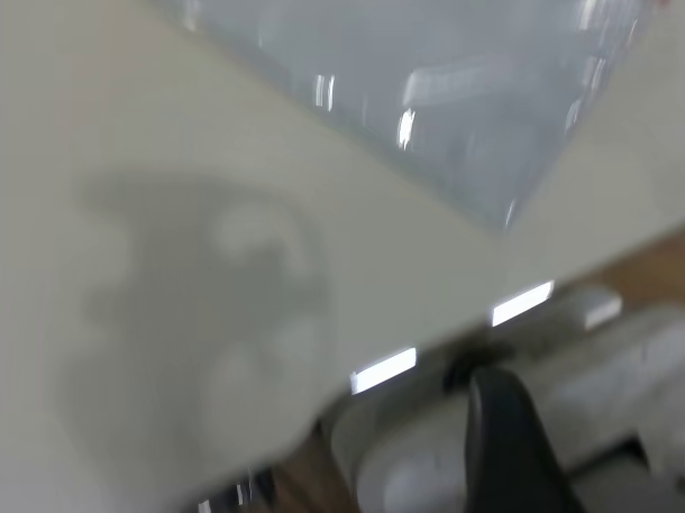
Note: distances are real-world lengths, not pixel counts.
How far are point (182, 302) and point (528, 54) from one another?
32.3 cm

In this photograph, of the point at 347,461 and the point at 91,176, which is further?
the point at 347,461

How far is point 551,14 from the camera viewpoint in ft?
1.765

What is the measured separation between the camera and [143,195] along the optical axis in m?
0.479

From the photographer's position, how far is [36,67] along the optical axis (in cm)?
46.1

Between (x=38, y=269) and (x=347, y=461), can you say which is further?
(x=347, y=461)

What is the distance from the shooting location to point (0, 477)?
469 millimetres

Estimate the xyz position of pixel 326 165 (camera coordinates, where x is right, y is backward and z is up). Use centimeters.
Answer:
(-1.2, -50.7, 6.7)

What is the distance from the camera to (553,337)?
107.6 centimetres

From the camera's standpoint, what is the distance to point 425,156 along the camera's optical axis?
52.4cm

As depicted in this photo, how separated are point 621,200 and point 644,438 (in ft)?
1.678

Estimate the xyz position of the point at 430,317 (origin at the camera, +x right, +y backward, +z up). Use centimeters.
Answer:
(6.8, -53.1, -4.7)

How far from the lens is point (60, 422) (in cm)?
47.5

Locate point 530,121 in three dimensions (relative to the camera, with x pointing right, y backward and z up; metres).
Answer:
(0.147, -0.540, 0.106)

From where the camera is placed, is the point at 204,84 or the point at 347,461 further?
the point at 347,461

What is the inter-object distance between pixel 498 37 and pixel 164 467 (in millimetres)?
404

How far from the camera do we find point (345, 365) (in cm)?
51.8

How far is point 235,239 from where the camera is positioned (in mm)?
495

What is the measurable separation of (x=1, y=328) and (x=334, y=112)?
272mm

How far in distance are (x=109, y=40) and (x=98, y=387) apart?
237mm

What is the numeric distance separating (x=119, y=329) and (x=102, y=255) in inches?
2.07
